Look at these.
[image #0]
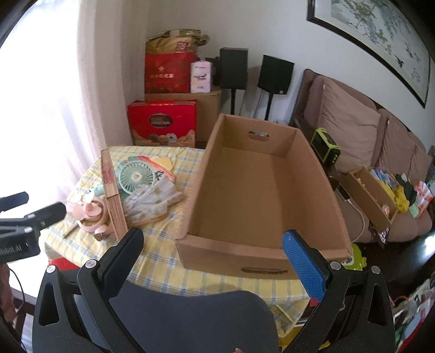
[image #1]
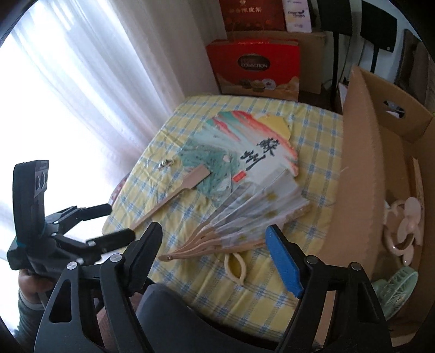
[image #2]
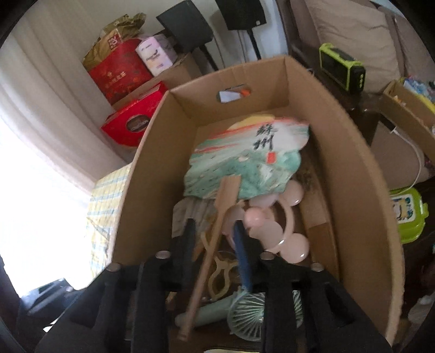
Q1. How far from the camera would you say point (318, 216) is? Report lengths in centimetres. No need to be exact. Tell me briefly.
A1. Point (318, 216) appears at a camera distance of 17 cm.

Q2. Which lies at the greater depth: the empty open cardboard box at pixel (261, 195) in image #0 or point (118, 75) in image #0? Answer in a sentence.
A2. For the empty open cardboard box at pixel (261, 195) in image #0 versus point (118, 75) in image #0, the deeper object is point (118, 75) in image #0.

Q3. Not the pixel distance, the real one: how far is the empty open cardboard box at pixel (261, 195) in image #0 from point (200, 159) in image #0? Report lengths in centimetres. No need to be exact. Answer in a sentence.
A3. Point (200, 159) in image #0 lies at a distance from the empty open cardboard box at pixel (261, 195) in image #0 of about 20 cm.

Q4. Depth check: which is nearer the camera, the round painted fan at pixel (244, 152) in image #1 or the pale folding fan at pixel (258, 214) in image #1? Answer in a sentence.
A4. The nearer to the camera, of the round painted fan at pixel (244, 152) in image #1 and the pale folding fan at pixel (258, 214) in image #1, is the pale folding fan.

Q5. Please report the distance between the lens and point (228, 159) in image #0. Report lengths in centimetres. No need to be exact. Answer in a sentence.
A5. The range from the camera to point (228, 159) in image #0 is 47 cm.

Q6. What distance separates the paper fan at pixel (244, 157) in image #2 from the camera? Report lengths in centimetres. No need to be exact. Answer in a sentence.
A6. The z-distance from the camera to the paper fan at pixel (244, 157) in image #2 is 22 cm.

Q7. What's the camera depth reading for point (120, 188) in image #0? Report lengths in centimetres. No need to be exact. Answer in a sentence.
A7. The estimated depth of point (120, 188) in image #0 from the camera is 35 cm.

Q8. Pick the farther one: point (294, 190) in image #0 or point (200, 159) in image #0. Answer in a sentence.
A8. In terms of distance to the camera, between point (294, 190) in image #0 and point (200, 159) in image #0 the larger belongs to point (200, 159) in image #0.

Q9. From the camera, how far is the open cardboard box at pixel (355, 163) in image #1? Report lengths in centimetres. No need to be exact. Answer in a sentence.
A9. The open cardboard box at pixel (355, 163) in image #1 lies at roughly 15 cm from the camera.

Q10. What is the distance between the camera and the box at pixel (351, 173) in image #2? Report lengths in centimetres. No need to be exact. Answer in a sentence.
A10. The camera is separated from the box at pixel (351, 173) in image #2 by 12 cm.

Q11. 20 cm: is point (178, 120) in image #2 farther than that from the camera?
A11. yes

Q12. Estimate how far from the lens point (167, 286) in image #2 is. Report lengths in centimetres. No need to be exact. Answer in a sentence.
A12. The distance between the lens and point (167, 286) in image #2 is 7 cm.

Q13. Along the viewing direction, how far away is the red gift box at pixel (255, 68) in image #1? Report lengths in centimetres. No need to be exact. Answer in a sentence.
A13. The z-distance from the camera to the red gift box at pixel (255, 68) in image #1 is 48 cm.

